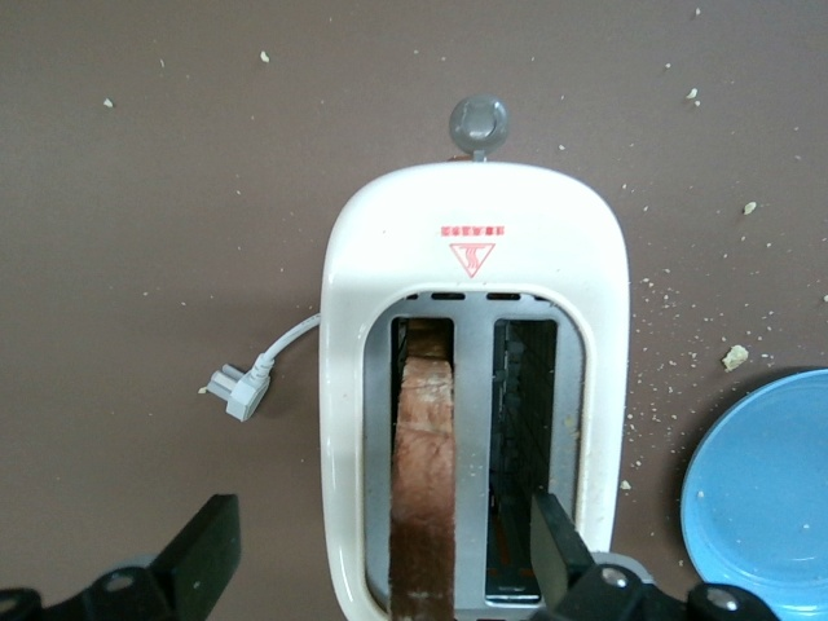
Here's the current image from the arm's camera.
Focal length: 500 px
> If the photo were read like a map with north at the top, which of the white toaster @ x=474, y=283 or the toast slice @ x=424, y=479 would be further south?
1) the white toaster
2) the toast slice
2)
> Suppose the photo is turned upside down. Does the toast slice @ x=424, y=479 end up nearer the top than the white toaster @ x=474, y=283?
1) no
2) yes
2)
